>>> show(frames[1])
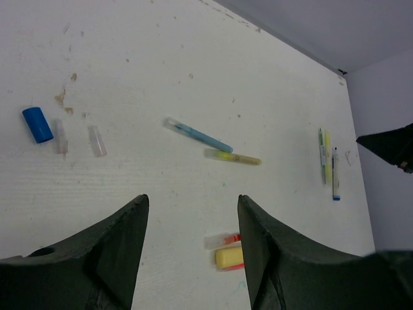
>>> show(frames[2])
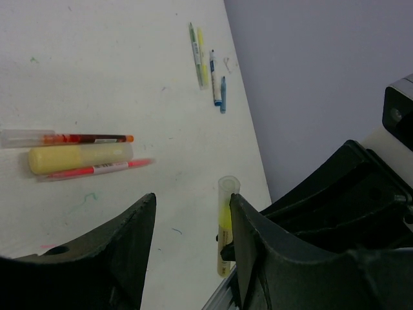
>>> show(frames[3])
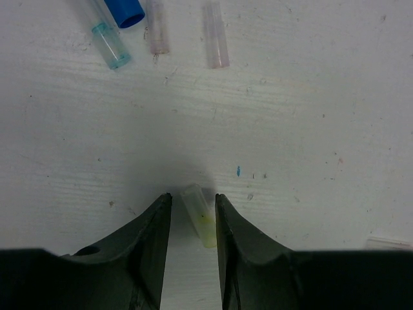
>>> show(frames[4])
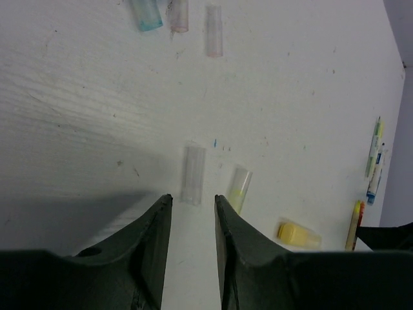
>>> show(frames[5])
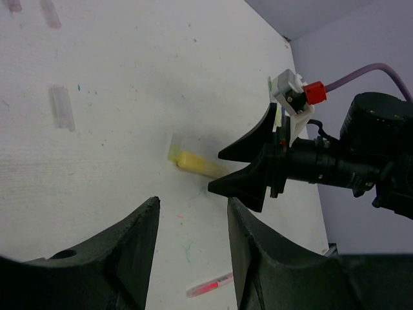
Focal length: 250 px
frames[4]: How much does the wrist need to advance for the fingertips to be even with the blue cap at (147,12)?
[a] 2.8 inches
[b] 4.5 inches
a
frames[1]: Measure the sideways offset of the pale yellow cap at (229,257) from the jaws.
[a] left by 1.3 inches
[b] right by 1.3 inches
b
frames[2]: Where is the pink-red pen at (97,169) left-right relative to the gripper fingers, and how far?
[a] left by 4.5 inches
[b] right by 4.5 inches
a
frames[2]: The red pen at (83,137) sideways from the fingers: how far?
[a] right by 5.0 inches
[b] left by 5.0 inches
b
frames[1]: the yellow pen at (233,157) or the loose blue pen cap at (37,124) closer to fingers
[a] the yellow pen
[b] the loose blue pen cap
b
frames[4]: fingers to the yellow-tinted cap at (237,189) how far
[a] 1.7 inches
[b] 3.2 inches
b
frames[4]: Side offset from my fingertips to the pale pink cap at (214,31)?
Right by 0.5 inches.
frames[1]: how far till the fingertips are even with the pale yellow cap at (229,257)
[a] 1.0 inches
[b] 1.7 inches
b
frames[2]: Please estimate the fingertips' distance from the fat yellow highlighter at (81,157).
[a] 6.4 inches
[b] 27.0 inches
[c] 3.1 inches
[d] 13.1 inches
a
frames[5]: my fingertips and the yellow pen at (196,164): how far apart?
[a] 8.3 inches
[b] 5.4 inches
a
